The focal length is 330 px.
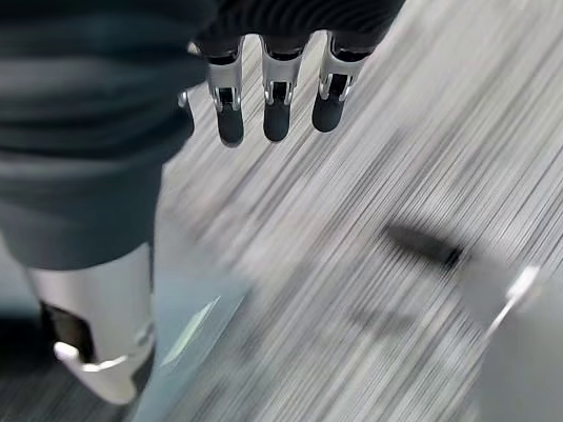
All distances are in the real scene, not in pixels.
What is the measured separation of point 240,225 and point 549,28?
606 millimetres

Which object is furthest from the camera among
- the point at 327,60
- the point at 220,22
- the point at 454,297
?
the point at 454,297

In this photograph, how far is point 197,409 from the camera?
55.5cm

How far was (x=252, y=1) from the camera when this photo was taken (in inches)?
2.68

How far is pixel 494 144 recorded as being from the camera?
1.833ft

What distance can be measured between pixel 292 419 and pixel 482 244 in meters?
0.393

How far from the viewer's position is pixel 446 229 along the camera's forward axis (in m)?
0.544

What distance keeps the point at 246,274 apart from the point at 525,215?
17.20 inches

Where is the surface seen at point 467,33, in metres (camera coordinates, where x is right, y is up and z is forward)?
(0.317, 0.306, 0.608)

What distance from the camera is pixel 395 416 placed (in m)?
0.503

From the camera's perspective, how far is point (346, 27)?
89 millimetres

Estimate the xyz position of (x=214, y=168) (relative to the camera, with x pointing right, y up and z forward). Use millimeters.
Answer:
(-139, 87, 669)

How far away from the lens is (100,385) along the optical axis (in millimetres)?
73

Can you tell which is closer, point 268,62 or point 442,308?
point 268,62

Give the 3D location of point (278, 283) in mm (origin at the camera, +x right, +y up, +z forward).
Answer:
(-7, -126, 579)

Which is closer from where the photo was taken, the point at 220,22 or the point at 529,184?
the point at 220,22

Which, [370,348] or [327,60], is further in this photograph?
[370,348]

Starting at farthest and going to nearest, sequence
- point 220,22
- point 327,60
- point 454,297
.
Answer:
point 454,297
point 327,60
point 220,22

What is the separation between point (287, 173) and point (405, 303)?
29.3 centimetres

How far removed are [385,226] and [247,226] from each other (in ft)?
0.782

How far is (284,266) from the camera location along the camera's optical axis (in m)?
0.584

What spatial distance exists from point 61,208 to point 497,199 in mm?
607

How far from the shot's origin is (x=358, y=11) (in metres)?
0.082
